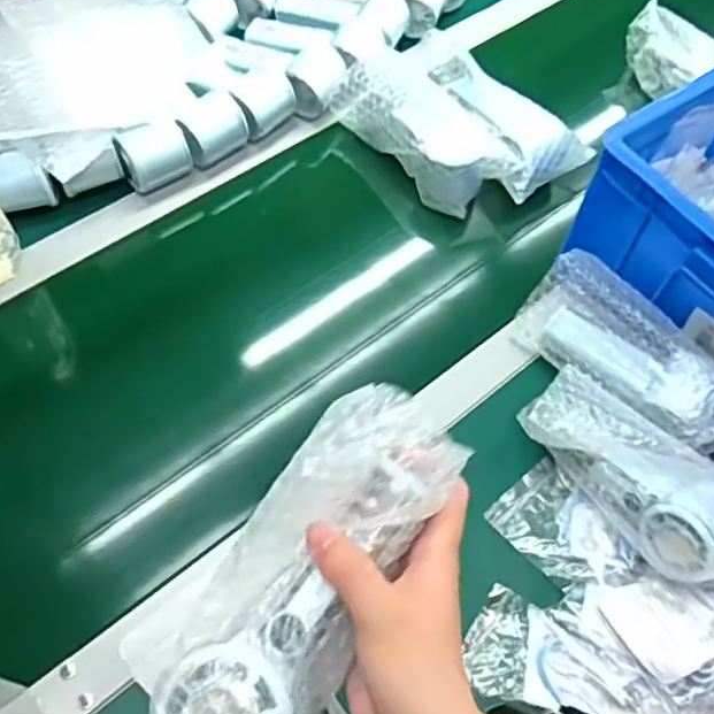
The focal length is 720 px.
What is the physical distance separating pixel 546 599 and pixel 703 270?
272mm

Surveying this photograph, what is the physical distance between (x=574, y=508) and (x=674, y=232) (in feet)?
0.75

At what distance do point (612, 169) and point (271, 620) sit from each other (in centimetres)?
44.3

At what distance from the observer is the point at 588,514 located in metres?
0.56

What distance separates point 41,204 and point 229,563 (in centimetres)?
50.8

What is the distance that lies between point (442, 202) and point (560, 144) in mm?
131

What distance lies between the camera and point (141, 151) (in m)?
0.69

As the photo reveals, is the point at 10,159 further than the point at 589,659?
Yes

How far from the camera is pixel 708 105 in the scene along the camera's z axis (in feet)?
2.04

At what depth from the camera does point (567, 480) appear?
0.58 metres

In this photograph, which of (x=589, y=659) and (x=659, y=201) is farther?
(x=659, y=201)

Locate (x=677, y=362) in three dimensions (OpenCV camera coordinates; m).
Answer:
(0.256, 0.005, 0.570)

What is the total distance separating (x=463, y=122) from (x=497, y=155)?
5.6cm

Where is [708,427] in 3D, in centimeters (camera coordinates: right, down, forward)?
(27.3, 5.5, 55.2)

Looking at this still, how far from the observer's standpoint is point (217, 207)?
0.79 m

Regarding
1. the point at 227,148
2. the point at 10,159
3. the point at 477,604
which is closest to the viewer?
the point at 477,604

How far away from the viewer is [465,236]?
30.72 inches

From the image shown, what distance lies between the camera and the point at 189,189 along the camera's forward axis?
73.9 centimetres

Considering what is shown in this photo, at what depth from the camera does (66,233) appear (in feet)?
2.27

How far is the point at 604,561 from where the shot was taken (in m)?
0.54

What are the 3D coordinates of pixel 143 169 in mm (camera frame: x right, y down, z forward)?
(-203, -178, 692)

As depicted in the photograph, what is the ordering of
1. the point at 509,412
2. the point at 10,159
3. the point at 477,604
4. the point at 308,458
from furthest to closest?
the point at 10,159 > the point at 509,412 > the point at 477,604 > the point at 308,458

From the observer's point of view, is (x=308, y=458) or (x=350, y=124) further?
(x=350, y=124)
